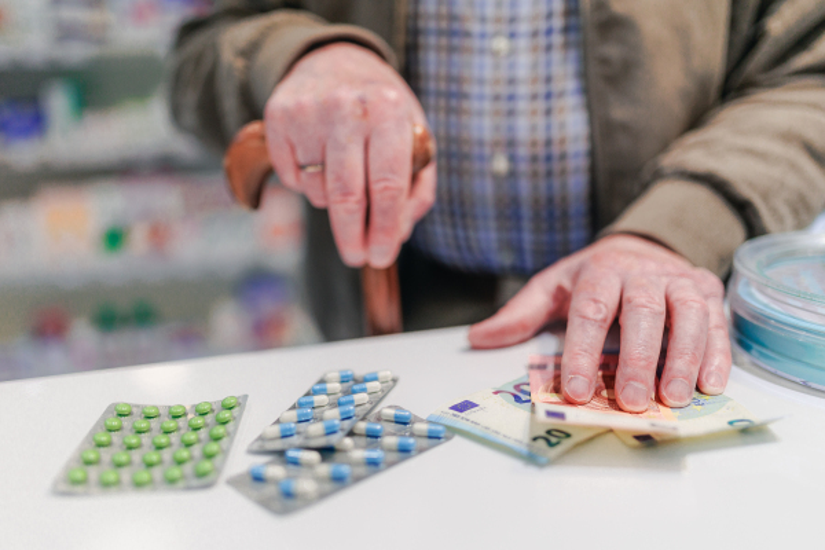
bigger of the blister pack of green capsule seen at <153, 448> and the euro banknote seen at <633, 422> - the euro banknote
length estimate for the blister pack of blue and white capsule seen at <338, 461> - 9cm
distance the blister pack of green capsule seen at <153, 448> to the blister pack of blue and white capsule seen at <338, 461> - 9cm
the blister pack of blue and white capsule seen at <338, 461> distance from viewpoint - 35cm
